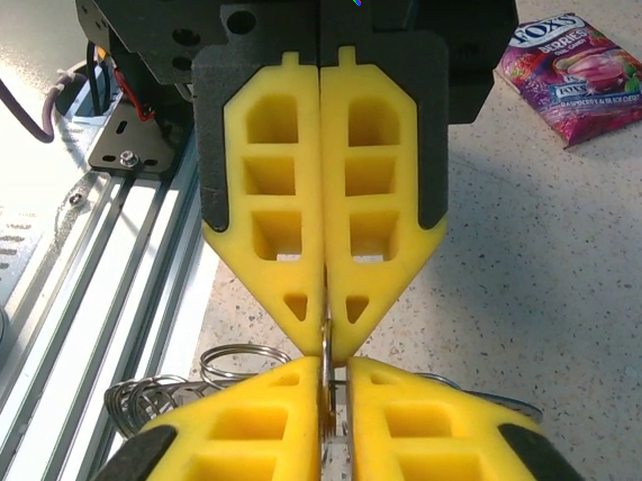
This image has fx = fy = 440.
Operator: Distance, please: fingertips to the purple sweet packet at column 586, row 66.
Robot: 42.6 cm
